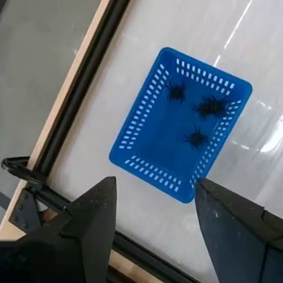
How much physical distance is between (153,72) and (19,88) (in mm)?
1280

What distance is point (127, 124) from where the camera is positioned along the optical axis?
12.08 inches

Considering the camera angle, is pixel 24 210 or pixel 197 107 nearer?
pixel 197 107

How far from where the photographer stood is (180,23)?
13.75 inches

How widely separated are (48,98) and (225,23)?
116.0cm

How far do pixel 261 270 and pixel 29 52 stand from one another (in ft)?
4.990

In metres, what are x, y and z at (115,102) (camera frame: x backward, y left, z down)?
(-0.372, 0.038, -0.057)

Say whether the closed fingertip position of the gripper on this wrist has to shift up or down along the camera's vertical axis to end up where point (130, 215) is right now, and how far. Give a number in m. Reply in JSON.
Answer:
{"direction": "down", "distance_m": 0.088}

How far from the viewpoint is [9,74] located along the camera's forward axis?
4.519 feet

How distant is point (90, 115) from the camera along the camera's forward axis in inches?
15.03

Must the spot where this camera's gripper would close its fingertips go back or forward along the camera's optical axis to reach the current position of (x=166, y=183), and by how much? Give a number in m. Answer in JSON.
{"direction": "forward", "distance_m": 0.204}

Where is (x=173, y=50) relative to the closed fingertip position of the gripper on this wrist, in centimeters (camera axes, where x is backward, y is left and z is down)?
(-18.6, -3.0, -12.5)

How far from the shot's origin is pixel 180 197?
0.296 meters

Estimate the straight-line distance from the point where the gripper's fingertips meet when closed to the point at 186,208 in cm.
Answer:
25.9

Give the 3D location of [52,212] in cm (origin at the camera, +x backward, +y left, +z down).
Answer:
(-38.7, 13.8, 11.0)

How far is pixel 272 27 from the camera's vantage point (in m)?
0.324

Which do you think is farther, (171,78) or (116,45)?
(116,45)

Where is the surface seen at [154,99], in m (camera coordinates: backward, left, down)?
(-0.345, -0.017, -0.057)

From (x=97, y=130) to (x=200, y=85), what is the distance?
0.159 meters

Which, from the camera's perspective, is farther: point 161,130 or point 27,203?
point 27,203

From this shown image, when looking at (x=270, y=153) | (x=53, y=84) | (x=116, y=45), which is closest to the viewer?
(x=270, y=153)

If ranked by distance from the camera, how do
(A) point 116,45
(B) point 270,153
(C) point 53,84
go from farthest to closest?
(C) point 53,84 → (A) point 116,45 → (B) point 270,153

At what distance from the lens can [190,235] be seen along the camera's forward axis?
1.152ft

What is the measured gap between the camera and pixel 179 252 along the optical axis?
35.5 centimetres

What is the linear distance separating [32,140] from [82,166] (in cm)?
108.6

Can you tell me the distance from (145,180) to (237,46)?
0.210 m

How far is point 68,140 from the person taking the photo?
39.0 centimetres
